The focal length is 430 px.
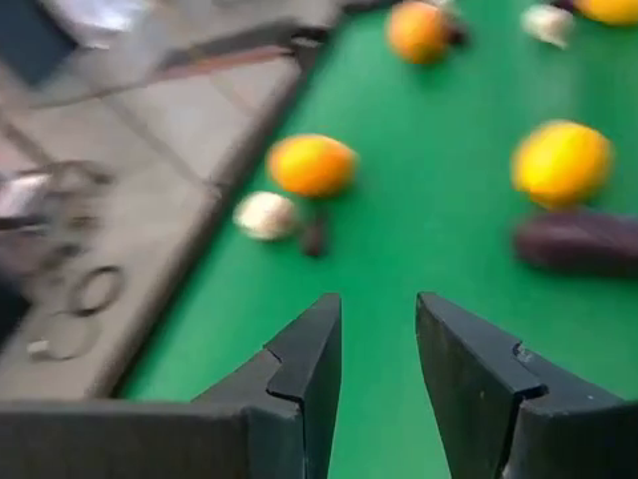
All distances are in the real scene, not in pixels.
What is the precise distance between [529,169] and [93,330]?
1973mm

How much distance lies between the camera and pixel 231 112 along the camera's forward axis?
8.717ft

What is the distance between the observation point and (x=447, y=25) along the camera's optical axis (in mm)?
495

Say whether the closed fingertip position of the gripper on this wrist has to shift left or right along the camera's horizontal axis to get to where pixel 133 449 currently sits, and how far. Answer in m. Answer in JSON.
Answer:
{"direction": "left", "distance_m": 0.031}

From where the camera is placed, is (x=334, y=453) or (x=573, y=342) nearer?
(x=573, y=342)

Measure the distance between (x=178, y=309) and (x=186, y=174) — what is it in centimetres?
210.3

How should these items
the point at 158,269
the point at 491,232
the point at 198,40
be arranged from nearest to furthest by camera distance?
the point at 491,232, the point at 158,269, the point at 198,40

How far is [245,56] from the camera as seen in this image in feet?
10.228

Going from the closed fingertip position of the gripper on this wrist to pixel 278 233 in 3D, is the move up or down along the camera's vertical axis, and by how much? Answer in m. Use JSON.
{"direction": "up", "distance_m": 0.026}

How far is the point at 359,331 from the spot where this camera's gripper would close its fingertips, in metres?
0.215

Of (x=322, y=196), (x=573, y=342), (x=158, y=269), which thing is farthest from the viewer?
(x=158, y=269)

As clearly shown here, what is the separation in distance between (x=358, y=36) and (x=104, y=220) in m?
2.227

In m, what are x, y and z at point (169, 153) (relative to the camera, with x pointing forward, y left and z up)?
(2.649, 0.896, 0.516)

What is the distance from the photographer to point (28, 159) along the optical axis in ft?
10.354

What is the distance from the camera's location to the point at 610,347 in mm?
238

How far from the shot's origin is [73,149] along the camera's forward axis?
11.007ft

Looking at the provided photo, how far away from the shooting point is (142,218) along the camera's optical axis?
2301 millimetres

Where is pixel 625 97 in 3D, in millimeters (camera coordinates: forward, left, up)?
(347, -258, 119)

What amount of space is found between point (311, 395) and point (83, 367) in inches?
78.54

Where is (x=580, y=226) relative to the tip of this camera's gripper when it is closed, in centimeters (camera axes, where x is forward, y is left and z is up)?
(14.3, -14.2, 2.8)

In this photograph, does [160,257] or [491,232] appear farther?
[160,257]

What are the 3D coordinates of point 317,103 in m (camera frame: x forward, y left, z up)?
(0.556, 0.002, 0.175)

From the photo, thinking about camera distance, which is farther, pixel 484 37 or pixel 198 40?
pixel 198 40

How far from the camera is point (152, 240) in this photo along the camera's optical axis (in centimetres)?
213.4

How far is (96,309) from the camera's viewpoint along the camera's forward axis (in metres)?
1.962

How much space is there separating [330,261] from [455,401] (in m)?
0.291

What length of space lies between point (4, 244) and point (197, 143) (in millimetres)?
1327
